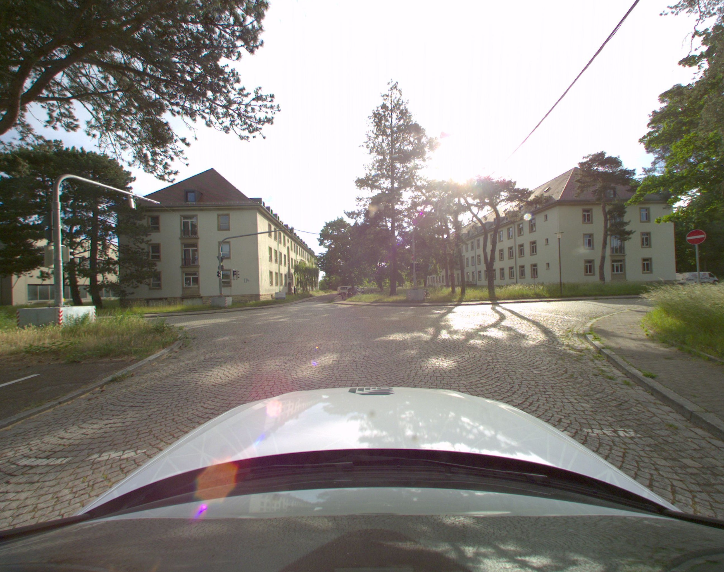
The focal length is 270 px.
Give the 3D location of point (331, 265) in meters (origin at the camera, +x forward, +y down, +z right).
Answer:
(42.96, -2.99, -5.66)

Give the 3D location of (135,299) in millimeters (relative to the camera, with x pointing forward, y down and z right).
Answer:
(32966, 1788, -28217)

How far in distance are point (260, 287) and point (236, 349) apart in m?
29.1

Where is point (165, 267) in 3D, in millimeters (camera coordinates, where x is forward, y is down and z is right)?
(33262, -2108, -24754)

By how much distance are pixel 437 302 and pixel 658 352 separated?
54.0ft

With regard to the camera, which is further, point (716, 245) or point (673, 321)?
point (716, 245)

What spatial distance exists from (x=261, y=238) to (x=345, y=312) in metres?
24.3

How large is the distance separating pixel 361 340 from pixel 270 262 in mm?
34437

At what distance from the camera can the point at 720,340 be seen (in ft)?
16.1

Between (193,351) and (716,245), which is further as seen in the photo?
(716,245)

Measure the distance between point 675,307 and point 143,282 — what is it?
43.7 m

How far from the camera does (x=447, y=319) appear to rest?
39.2ft

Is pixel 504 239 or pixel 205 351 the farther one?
pixel 504 239

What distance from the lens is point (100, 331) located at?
9007 mm

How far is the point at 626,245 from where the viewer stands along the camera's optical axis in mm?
37167

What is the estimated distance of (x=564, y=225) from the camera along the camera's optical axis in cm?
3664

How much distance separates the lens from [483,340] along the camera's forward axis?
739cm

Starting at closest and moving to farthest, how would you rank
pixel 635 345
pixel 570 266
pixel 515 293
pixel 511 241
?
1. pixel 635 345
2. pixel 515 293
3. pixel 570 266
4. pixel 511 241

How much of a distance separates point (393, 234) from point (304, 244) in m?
47.9

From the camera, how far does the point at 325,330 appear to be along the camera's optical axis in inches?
382

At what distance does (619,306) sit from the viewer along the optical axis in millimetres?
15004

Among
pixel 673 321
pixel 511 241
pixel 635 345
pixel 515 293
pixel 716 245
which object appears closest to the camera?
pixel 635 345

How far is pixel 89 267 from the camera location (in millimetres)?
26507
